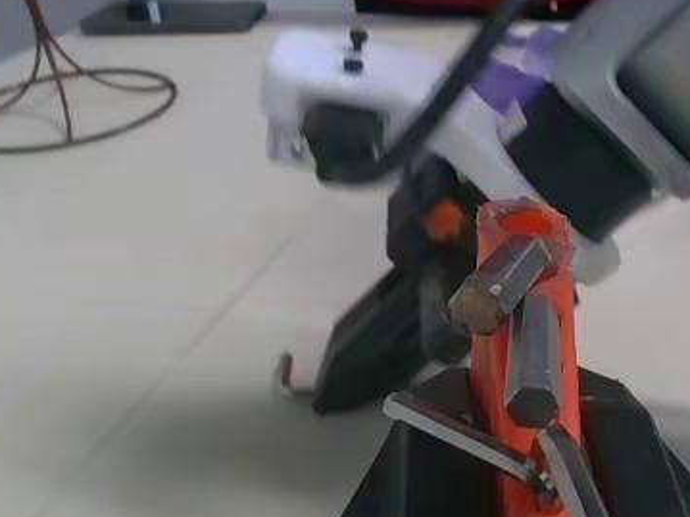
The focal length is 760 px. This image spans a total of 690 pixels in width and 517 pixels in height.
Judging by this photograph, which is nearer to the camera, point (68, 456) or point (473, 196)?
point (473, 196)

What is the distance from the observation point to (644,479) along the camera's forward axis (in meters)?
0.066

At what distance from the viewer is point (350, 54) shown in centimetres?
20.7

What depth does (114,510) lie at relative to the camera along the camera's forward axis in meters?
0.243

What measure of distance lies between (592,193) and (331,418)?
0.119 meters

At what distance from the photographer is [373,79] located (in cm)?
20.0

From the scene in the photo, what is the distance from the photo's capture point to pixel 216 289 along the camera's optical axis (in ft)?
1.145

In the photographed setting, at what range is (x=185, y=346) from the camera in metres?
0.314

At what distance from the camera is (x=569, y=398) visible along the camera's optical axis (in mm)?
67

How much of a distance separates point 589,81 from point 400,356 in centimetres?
10.7

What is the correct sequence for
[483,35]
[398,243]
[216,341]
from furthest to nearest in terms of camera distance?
1. [216,341]
2. [398,243]
3. [483,35]

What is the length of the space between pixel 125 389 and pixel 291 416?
70mm

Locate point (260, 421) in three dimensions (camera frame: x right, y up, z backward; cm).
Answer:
(-2.9, -5.8, -26.8)

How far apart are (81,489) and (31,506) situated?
16mm

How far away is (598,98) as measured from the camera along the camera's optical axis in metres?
0.196

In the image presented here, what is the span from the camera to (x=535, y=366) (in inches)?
2.56

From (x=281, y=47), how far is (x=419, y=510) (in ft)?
0.525

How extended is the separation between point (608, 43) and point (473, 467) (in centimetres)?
15.8

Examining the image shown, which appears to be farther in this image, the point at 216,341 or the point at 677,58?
the point at 216,341

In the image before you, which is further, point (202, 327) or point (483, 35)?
point (202, 327)

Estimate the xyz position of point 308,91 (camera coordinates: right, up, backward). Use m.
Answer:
(-0.008, 0.041, -0.196)

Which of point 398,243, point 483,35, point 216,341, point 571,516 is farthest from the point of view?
point 216,341

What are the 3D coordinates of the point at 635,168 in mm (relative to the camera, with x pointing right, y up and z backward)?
(78, 25, -200)
